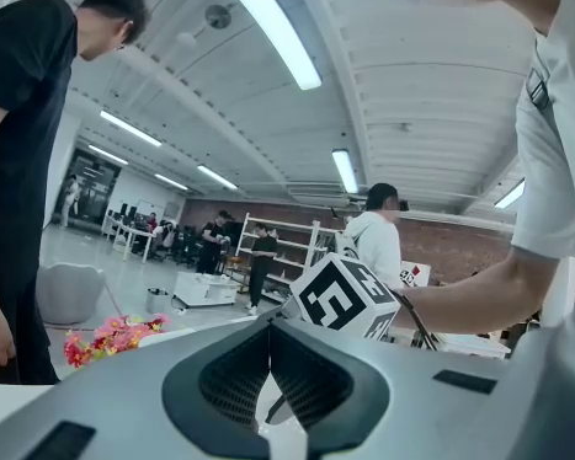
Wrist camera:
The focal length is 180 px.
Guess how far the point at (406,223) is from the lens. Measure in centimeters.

Approximately 376.6 centimeters.

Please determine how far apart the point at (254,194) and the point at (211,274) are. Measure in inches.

Around 104.1 inches, point to point.

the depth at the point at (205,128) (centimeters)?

Estimated at 287.4 centimeters.

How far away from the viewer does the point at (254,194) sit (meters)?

I'd say 5.039 meters.

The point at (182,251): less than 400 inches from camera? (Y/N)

Y

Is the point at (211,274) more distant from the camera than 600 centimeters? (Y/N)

N

